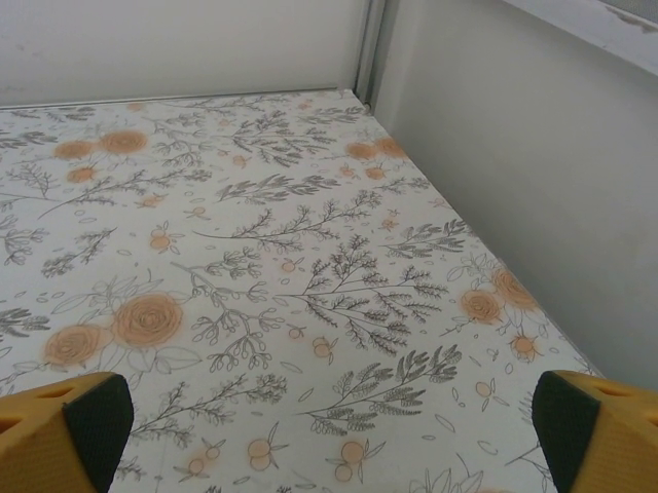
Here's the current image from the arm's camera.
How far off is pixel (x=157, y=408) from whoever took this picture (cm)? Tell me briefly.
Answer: The range from the camera to pixel (x=157, y=408) is 21.2 cm.
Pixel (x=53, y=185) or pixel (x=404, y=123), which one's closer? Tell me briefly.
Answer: Of pixel (x=53, y=185) and pixel (x=404, y=123), the one nearer the lens is pixel (x=53, y=185).
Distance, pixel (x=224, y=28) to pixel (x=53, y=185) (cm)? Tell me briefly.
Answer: The 3D distance between pixel (x=224, y=28) and pixel (x=53, y=185) comes to 27.2 cm.
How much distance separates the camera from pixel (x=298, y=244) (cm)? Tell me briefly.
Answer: The depth of pixel (x=298, y=244) is 30.9 cm.
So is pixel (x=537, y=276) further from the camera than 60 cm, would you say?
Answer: No.
